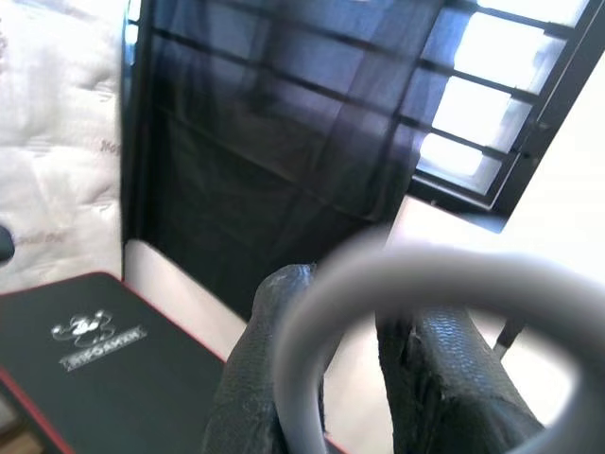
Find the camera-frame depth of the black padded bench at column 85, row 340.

About 58.8 centimetres

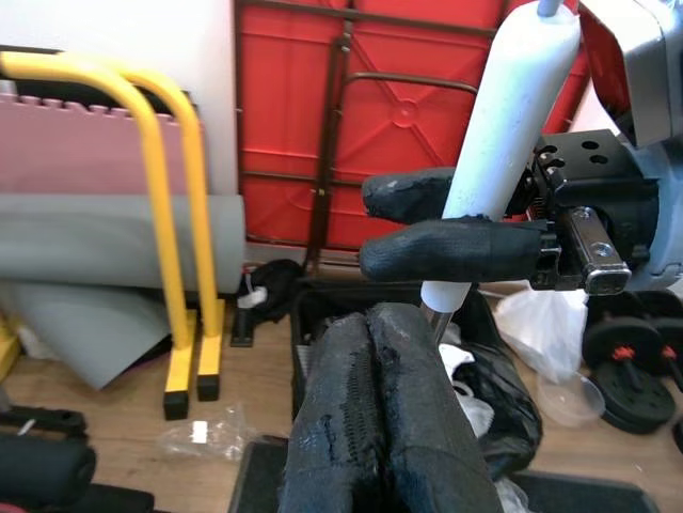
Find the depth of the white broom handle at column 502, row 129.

About 13.9 centimetres

